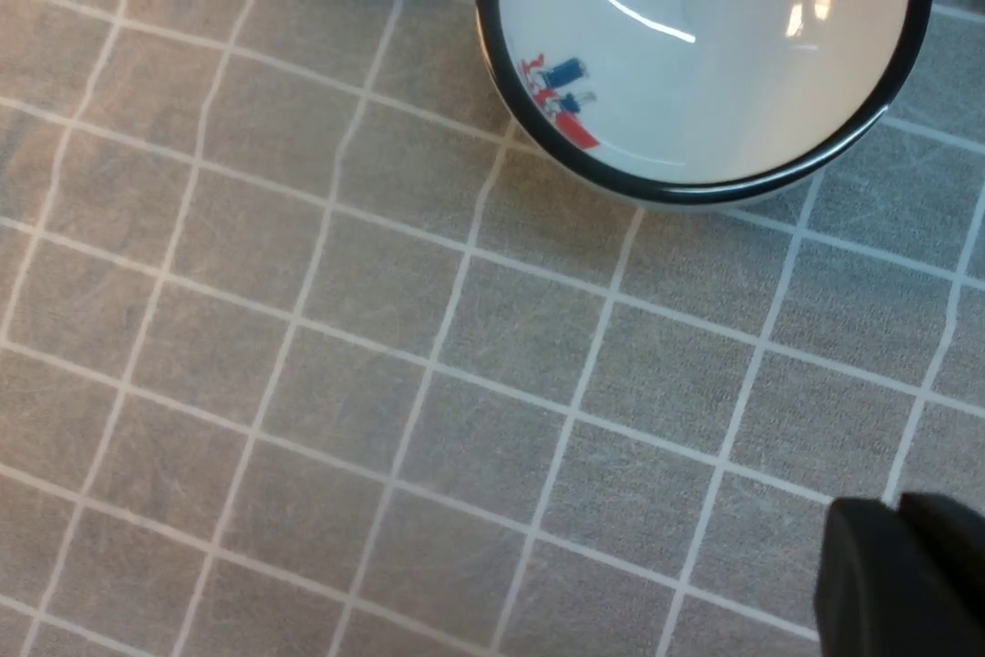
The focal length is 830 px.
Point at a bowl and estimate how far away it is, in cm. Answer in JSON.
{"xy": [692, 101], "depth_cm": 23.3}
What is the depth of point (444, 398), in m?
0.263
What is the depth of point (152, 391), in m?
0.273
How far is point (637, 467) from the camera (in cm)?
25.5
